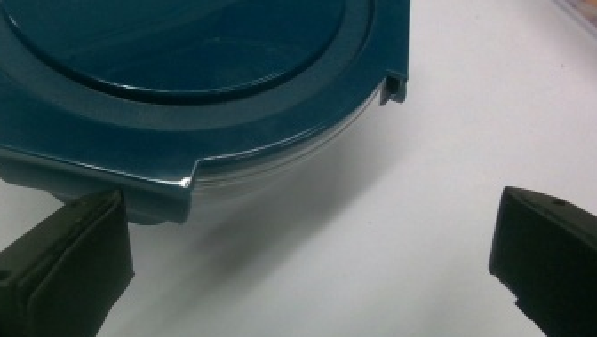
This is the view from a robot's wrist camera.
Along the camera's viewing axis, the spot at pixel x=64, y=242 is 6 cm out.
Measured in 3D, the distance from the spot at pixel x=41, y=263 to the spot at pixel x=128, y=75 is 6 cm.
The estimated depth of the spot at pixel x=41, y=263 from the camera is 6 cm.
The spot at pixel x=75, y=0 sits 11 cm from the camera.
The estimated distance from the spot at pixel x=290, y=325 to the spot at pixel x=363, y=252 is 4 cm.
Between the spot at pixel x=363, y=252 and the spot at pixel x=128, y=75, the one closer to the camera is the spot at pixel x=128, y=75.
The direct distance between the spot at pixel x=306, y=110 and the spot at pixel x=64, y=242 works out to 7 cm.
The spot at pixel x=290, y=325 is at a depth of 14 cm.
